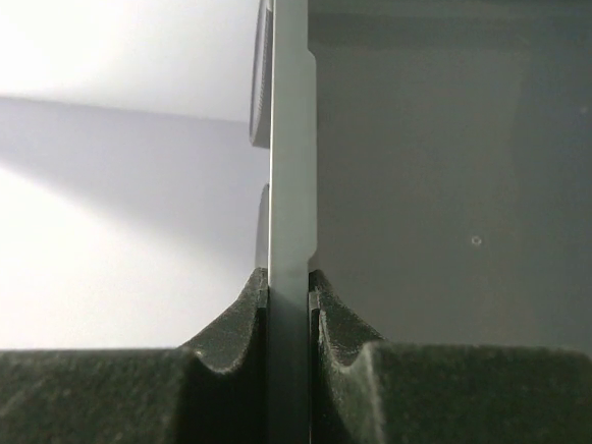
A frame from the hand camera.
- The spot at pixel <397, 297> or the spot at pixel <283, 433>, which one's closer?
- the spot at pixel <283, 433>
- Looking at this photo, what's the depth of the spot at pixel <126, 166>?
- around 90.0 centimetres
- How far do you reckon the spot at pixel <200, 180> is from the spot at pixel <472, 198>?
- around 77.6 centimetres
